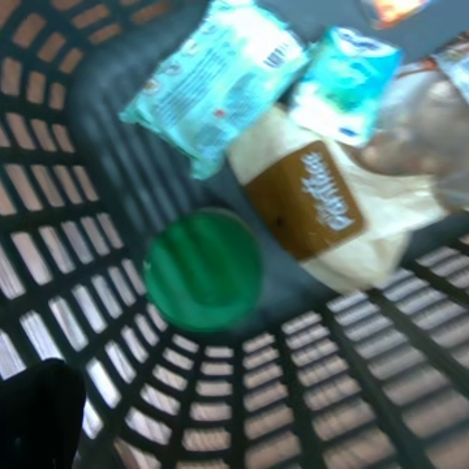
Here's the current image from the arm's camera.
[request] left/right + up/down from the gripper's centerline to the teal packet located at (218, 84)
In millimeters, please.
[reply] Correction is 40mm to the left and 39mm up.
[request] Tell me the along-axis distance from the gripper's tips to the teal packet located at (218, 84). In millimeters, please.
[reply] The teal packet located at (218, 84) is 226mm ahead.
